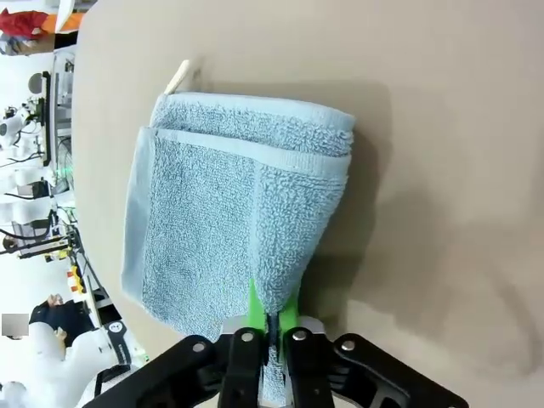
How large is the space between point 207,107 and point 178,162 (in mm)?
40

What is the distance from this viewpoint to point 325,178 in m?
0.112

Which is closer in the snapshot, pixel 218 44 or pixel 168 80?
pixel 218 44

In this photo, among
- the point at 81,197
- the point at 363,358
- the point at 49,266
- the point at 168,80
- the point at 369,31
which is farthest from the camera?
the point at 49,266

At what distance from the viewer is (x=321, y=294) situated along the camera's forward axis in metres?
0.157

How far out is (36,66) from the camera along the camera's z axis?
2.571 meters

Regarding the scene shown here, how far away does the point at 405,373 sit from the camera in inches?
3.09

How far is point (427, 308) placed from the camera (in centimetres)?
11.6

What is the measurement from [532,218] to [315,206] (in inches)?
3.25

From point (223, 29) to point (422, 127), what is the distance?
5.59 inches

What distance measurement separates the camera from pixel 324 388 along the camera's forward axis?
0.251 feet

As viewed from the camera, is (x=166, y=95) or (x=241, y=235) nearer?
(x=241, y=235)

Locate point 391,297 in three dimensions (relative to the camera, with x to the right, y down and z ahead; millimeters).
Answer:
(53, 39, 128)

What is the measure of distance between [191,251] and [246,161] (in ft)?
0.242

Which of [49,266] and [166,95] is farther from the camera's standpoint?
[49,266]

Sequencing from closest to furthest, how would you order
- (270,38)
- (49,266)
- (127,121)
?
(270,38)
(127,121)
(49,266)

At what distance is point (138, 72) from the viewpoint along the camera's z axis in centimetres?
28.1

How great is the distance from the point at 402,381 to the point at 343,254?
0.242ft

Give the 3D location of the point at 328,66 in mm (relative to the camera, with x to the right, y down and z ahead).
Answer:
(25, -65, 129)

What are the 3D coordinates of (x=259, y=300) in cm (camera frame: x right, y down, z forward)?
(-0.6, 3.9, 12.8)

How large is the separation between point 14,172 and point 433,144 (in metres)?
3.681

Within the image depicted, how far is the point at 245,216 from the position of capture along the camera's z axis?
156 mm

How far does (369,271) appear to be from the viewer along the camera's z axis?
134 mm
